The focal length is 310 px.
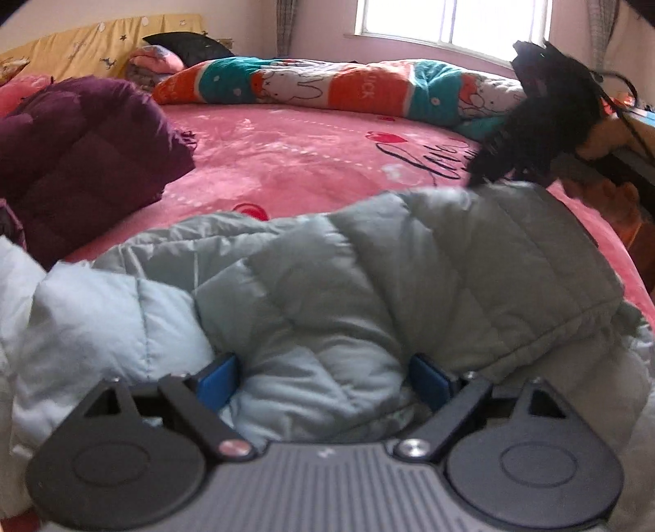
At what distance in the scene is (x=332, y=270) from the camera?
0.149 m

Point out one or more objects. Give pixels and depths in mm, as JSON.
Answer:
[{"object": "rolled cartoon-print quilt", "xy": [328, 86], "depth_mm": 686}, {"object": "purple quilted coat", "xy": [82, 155], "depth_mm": 207}]

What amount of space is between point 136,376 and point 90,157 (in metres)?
0.249

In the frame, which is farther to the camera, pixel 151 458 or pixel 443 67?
pixel 443 67

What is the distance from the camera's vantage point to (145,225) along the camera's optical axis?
265 mm

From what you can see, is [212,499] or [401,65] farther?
[401,65]

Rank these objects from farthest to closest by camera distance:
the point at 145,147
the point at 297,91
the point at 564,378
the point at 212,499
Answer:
1. the point at 297,91
2. the point at 145,147
3. the point at 564,378
4. the point at 212,499

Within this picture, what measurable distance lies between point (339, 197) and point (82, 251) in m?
0.276

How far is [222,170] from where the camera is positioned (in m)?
0.360

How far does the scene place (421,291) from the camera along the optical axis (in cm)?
14.6

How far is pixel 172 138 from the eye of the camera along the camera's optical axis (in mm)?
263

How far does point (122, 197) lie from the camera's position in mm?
249

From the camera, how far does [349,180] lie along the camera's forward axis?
0.340 meters

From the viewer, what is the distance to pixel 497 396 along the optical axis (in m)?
0.082

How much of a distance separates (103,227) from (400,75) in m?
0.791

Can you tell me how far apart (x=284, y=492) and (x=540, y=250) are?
0.552ft

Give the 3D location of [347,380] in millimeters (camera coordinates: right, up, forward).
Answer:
(8, -40, 125)

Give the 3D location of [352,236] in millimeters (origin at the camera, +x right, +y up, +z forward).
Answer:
(13, 26, 158)
